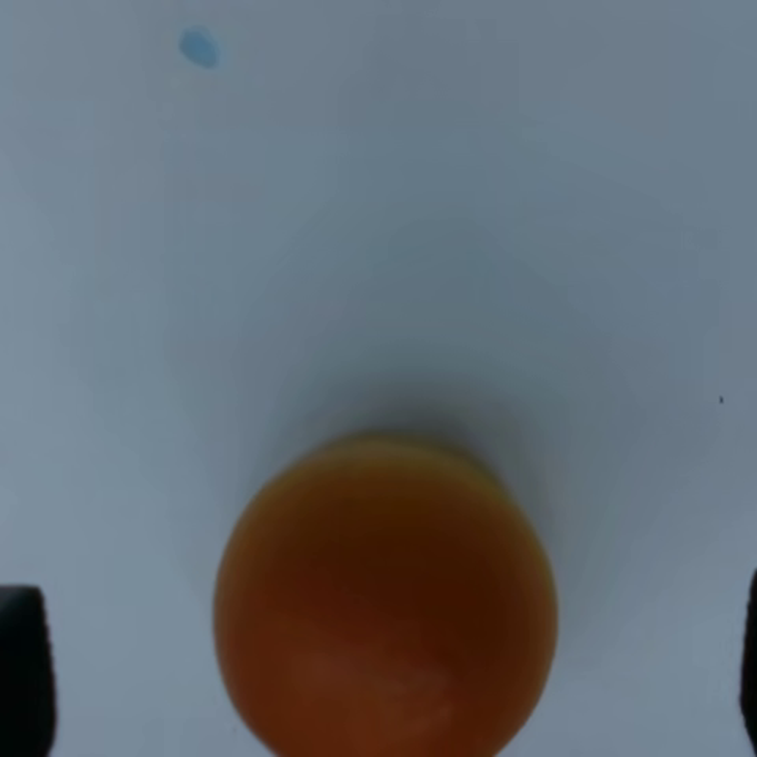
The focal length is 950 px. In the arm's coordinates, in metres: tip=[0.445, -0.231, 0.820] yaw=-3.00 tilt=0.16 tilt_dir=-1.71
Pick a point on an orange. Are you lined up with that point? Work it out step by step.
Orange: at (385, 590)
Spot straight below the gripper: (369, 448)
Gap right in the picture ≈ 0.001 m
Gap up in the picture ≈ -0.016 m
Picture right, in the arm's axes = (cos(yaw), sin(yaw)) = (cos(-3.00), sin(-3.00)) = (-0.990, -0.141)
Picture up, in the arm's axes = (-sin(yaw), cos(yaw)) = (0.141, -0.990)
Move = gap right × picture right + gap up × picture up = 0.001 × (-0.990, -0.141) + (-0.016) × (0.141, -0.990) = (-0.003, 0.016) m
Target = tip + move = (0.445, -0.231) + (-0.003, 0.016) = (0.442, -0.215) m
Distance to move = √((-0.003)² + 0.016²) = 0.016 m
Lined up (within 0.02 m)? 0.016 < 0.02, so yes
